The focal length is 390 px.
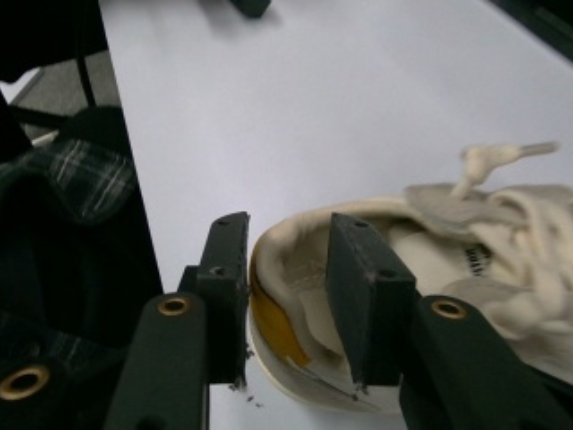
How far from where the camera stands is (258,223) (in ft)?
0.650

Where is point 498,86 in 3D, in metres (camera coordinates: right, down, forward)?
(0.109, -0.066, 0.212)

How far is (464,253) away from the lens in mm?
128

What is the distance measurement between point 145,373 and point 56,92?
1679mm

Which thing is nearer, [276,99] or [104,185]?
[276,99]

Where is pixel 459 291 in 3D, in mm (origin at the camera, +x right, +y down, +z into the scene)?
(49, 22, 116)

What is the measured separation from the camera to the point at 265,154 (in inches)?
8.59

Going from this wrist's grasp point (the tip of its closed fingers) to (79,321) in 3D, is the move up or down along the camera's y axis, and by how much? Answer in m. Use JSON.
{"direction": "down", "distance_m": 0.062}

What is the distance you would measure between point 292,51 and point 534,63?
5.27 inches

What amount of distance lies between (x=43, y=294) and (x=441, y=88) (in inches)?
10.34

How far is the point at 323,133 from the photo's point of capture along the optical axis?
0.218 meters

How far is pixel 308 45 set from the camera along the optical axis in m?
0.254

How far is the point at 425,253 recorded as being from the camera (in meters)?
0.135

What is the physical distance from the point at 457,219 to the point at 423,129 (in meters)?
0.100

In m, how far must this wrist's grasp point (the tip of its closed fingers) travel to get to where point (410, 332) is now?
0.048

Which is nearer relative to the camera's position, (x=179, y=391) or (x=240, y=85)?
(x=179, y=391)

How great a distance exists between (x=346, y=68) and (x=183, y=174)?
117 millimetres

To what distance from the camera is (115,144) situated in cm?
32.0

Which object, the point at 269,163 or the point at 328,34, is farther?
the point at 328,34

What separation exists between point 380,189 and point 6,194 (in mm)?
221

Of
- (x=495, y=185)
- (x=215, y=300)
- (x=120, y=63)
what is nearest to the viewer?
(x=215, y=300)

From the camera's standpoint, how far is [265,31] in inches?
10.59

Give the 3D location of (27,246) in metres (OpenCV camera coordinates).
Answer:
(-0.165, 0.020, 0.233)

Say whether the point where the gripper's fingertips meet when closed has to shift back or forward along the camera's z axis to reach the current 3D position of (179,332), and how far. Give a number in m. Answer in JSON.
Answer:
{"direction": "back", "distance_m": 0.050}

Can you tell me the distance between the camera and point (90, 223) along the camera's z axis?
0.283 metres

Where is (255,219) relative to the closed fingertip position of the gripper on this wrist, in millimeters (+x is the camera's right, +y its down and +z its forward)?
(-14, -6, 87)

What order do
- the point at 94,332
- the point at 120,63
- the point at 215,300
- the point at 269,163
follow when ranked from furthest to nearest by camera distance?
the point at 120,63 → the point at 94,332 → the point at 269,163 → the point at 215,300
